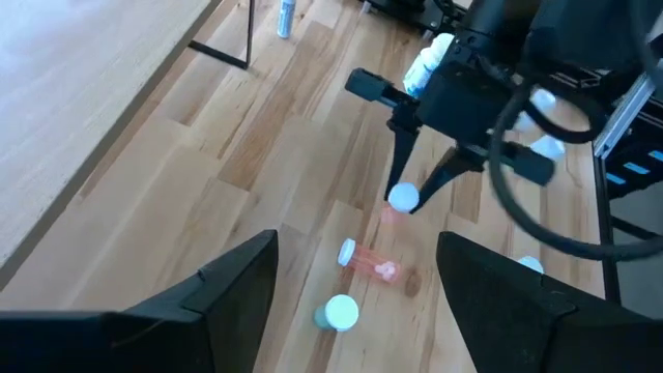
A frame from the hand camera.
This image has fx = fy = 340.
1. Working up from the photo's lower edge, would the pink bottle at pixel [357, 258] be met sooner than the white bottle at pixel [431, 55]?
yes
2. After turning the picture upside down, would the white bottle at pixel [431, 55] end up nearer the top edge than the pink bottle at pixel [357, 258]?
no
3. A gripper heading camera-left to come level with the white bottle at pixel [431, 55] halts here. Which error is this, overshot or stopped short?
overshot
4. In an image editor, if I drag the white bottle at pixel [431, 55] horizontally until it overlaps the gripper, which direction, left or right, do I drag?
left
